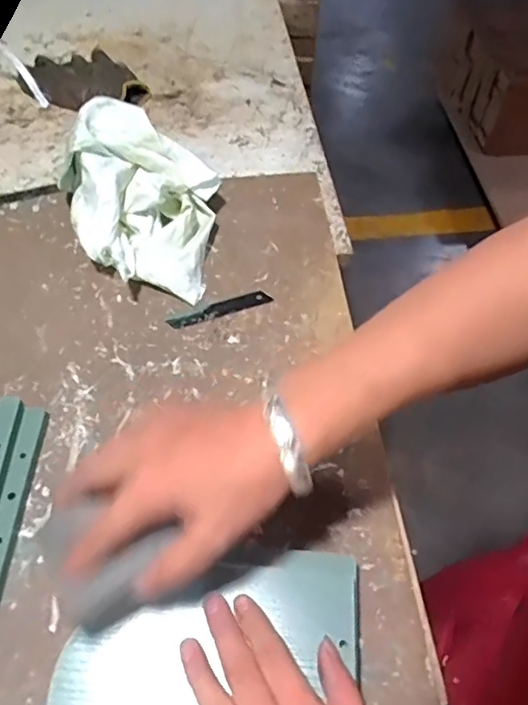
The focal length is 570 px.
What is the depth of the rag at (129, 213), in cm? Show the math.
Opposite edges: (60, 165), (215, 222)
Real size parallel to the image plane ≈ 15.8 cm
Apparent size = √((215 - 60)² + (222 - 165)²) = 165 px
Depth = focal length × real size / apparent size = 570 × 15.8 / 165 = 54.6 cm
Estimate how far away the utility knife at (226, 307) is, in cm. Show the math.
Opposite edges: (168, 324), (268, 295)
Real size parallel to the image plane ≈ 9.8 cm
Apparent size = √((268 - 168)² + (324 - 295)²) = 104 px
Depth = focal length × real size / apparent size = 570 × 9.8 / 104 = 53.7 cm
